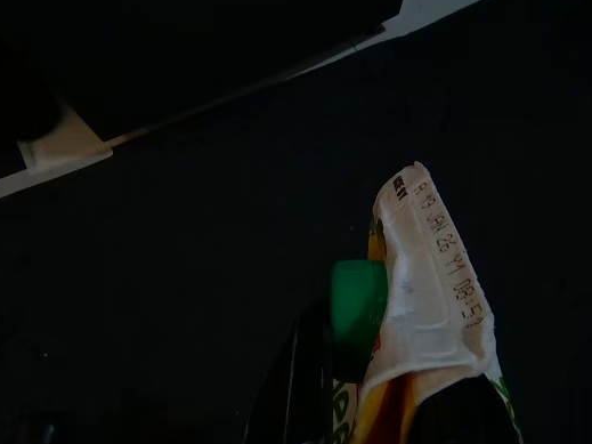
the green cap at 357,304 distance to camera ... 9.5 centimetres
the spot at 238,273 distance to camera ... 70.3 centimetres
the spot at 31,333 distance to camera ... 68.9 centimetres
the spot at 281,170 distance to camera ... 74.9 centimetres
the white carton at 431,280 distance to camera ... 8.5 centimetres
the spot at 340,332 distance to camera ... 9.3 centimetres
